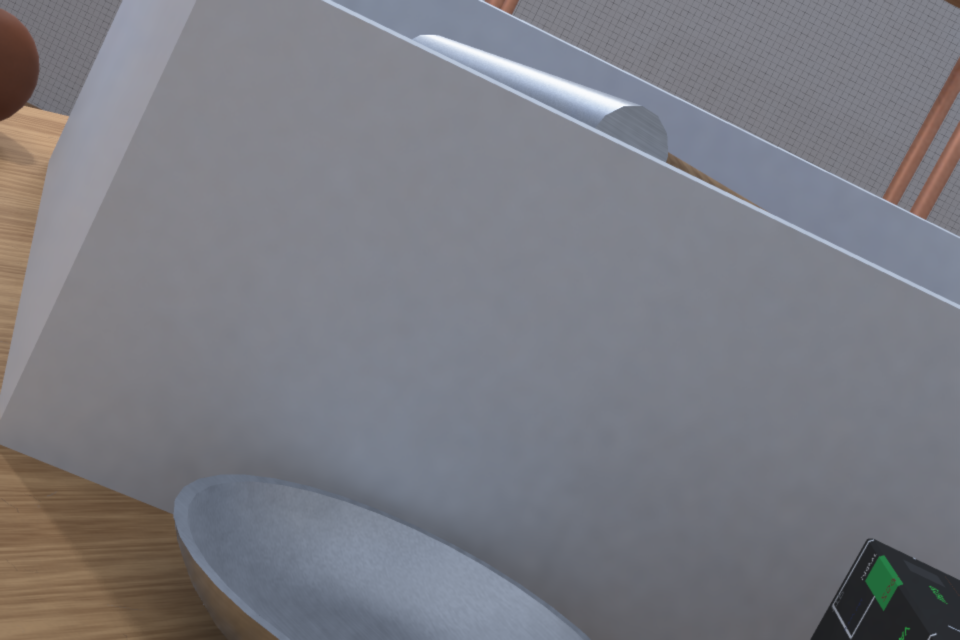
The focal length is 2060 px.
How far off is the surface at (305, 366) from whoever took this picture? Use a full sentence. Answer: From where the picture was taken, the surface at (305, 366) is about 0.464 meters away.
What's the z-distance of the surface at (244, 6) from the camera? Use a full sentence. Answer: The distance from the camera to the surface at (244, 6) comes out to 0.440 meters.
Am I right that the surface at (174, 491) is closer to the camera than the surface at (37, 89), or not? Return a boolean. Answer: true
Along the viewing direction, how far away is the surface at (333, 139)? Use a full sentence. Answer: The surface at (333, 139) appears at a camera distance of 0.451 meters.
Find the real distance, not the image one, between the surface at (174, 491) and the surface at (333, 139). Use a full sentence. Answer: The vector from the surface at (174, 491) to the surface at (333, 139) has a length of 0.089 meters.
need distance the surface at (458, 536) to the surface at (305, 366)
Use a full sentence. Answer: The Euclidean distance from the surface at (458, 536) to the surface at (305, 366) measures 0.056 meters.
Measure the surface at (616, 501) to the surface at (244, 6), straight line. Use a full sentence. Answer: The distance from the surface at (616, 501) to the surface at (244, 6) is 0.145 meters.
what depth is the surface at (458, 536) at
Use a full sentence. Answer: From where the picture was taken, the surface at (458, 536) is about 0.482 meters away.
